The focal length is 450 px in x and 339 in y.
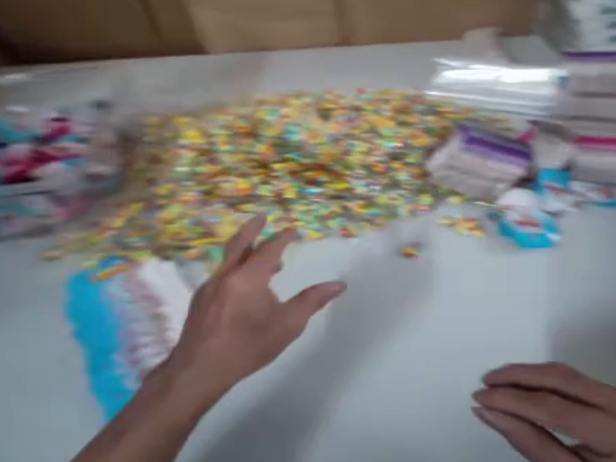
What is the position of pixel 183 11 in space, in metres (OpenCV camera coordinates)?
(-0.331, -0.774, 1.164)

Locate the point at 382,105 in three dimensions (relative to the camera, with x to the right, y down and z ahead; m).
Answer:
(0.108, -0.236, 0.619)

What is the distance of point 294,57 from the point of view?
869 mm

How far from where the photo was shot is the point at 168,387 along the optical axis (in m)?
0.305

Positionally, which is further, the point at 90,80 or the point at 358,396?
the point at 90,80

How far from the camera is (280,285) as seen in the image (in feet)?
1.713

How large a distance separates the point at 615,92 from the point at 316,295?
536 millimetres

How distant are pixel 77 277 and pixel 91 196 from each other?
0.184m

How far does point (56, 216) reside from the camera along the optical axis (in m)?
0.655

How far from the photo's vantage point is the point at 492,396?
0.952 feet

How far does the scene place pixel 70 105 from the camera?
2.562ft

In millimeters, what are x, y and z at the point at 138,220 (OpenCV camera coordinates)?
(-221, -20, 620)

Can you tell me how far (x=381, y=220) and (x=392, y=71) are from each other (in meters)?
0.494

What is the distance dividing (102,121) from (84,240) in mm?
293

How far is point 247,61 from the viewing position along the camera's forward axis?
86.4 cm

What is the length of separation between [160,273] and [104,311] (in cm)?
7.3

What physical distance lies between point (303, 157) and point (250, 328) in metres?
0.318

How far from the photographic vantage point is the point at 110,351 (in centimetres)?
47.4

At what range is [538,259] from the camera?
1.619ft

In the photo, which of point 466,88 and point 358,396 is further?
point 466,88
